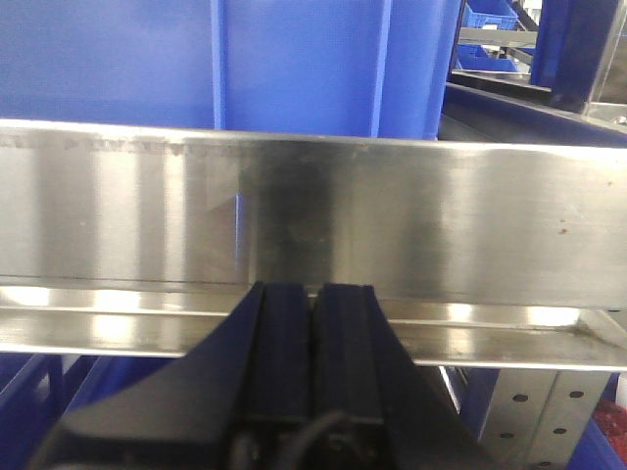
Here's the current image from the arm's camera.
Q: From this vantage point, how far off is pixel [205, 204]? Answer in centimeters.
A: about 19.1 centimeters
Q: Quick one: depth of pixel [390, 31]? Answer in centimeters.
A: about 20.3 centimeters
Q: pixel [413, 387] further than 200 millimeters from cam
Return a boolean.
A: false
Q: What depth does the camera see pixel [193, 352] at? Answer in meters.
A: about 0.085 meters
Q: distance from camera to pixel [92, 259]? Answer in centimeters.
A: about 20.4 centimeters
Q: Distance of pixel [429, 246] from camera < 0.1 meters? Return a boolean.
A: false
